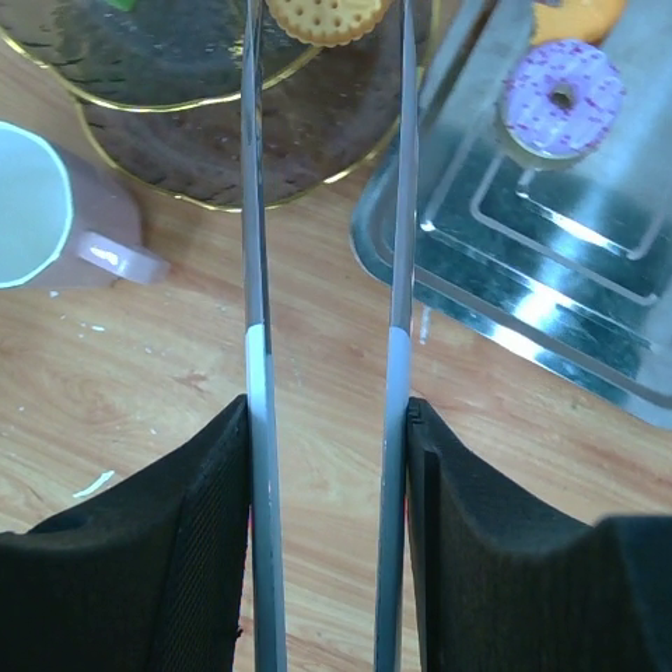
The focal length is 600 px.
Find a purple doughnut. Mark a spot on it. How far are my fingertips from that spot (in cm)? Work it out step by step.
Where the fingertips would meet: pixel (334, 412), depth ≈ 14.9 cm
Purple doughnut: pixel (555, 132), depth ≈ 34.9 cm
Forward = object depth - fingertip depth = 34.9 - 14.9 = 20.0 cm
Right of the fingertips ≈ 12.0 cm
Down from the fingertips ≈ -13.6 cm
Straight-line distance = sqrt(forward^2 + right^2 + down^2) = sqrt(20.0^2 + 12.0^2 + (-13.6)^2) = 27.0 cm
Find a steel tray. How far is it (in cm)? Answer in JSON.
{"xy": [618, 262], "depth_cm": 37.8}
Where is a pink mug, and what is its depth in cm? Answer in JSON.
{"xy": [28, 217], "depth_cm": 33.9}
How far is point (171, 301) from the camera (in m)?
0.404
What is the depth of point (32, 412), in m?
0.412
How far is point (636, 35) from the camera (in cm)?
37.6
